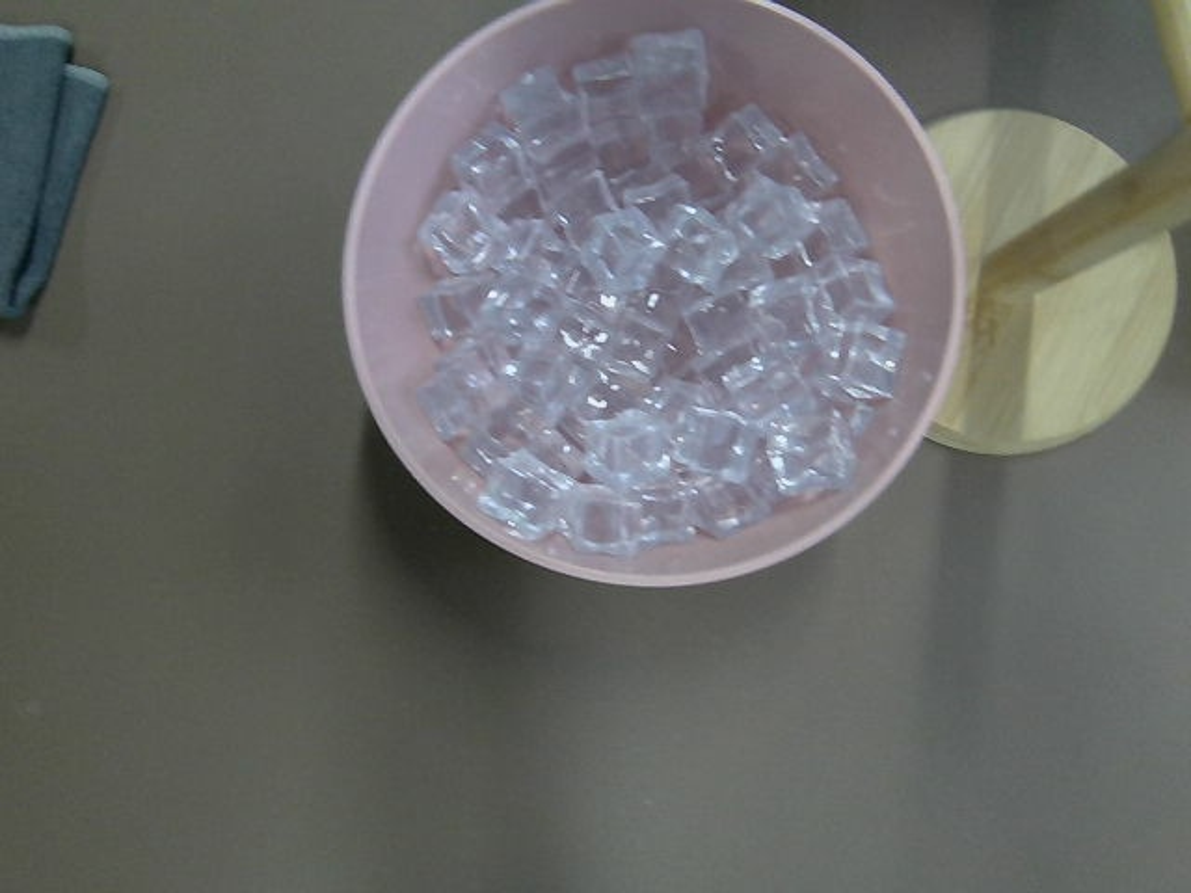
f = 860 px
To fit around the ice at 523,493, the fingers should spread 2.8 centimetres.
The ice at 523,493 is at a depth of 28.9 centimetres.
